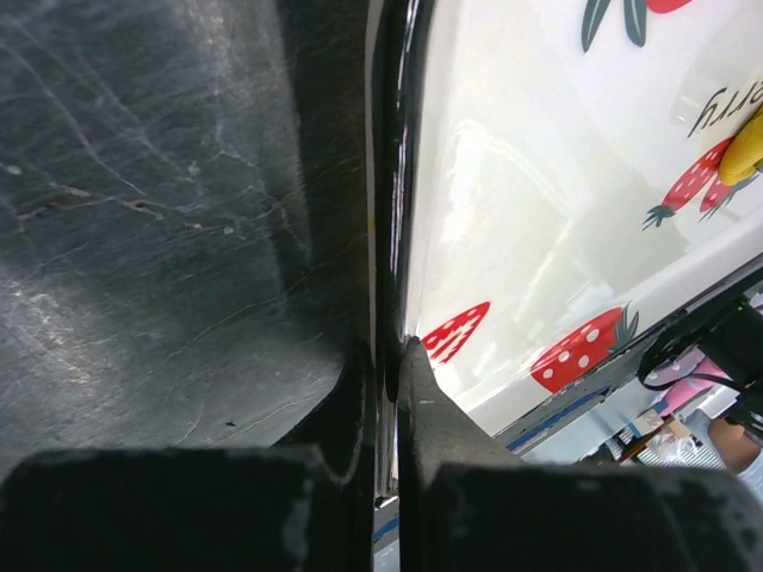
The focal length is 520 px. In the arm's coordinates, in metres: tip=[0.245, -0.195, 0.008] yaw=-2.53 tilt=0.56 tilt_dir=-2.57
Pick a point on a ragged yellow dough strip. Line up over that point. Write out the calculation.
Ragged yellow dough strip: pixel (757, 140)
Spot straight below the gripper: (383, 344)
Error right in the picture ≈ 0.154 m
Error up in the picture ≈ 0.017 m
Picture right, in the arm's axes = (cos(yaw), sin(yaw)) = (cos(-2.53), sin(-2.53)) = (-0.819, -0.574)
Picture up, in the arm's axes = (-sin(yaw), cos(yaw)) = (0.574, -0.819)
Move = error right × picture right + error up × picture up = 0.154 × (-0.819, -0.574) + 0.017 × (0.574, -0.819) = (-0.116, -0.102) m
Target = tip + move = (0.245, -0.195) + (-0.116, -0.102) = (0.129, -0.297) m
Distance to move = √((-0.116)² + (-0.102)²) = 0.154 m
Lined up to begin with (within 0.02 m)? 0.154 ≥ 0.02, so no
